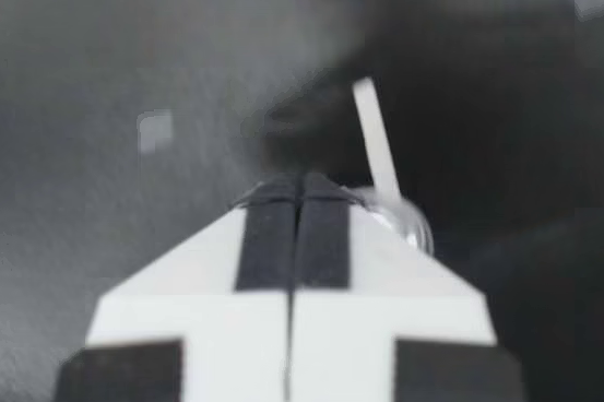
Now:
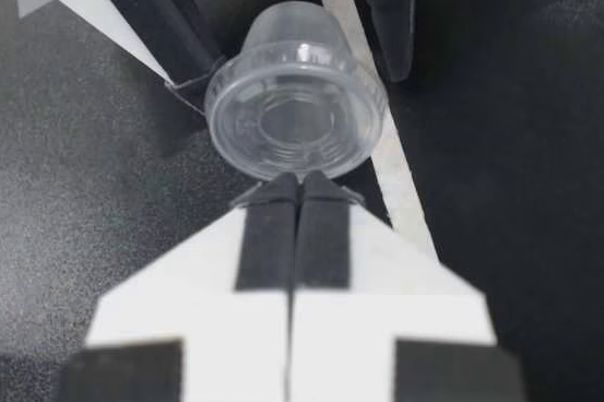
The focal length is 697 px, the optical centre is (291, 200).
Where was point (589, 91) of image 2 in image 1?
[551, 273]
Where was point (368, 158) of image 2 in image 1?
hidden
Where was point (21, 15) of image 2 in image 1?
[139, 151]
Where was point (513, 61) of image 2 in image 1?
[503, 245]
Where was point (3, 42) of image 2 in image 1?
[123, 168]
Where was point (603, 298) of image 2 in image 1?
out of view
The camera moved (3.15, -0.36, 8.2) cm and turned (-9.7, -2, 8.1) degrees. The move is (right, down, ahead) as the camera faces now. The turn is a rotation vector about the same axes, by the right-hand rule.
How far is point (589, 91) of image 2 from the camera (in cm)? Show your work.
In image 1: (551, 273)
Lens distortion: small
Corrected for the turn = (551, 273) rotated by (9.7, 2, -8.1) degrees = (579, 116)
Shift in y = 116 - 91 = 25 px
Pixels from centre = 116 - 200 = -84 px
Depth = (focal length × move down - pixels from centre × move ahead) / shift = (697 × (-0.36) - (-84) × 8.2) / 25 = (-250.92 - (-688.8)) / 25 = 437.88 / 25 = 17.5 cm
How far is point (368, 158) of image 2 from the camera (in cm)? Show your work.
In image 1: hidden, so can't triangulate
Estimated depth ≈ 19.0 cm
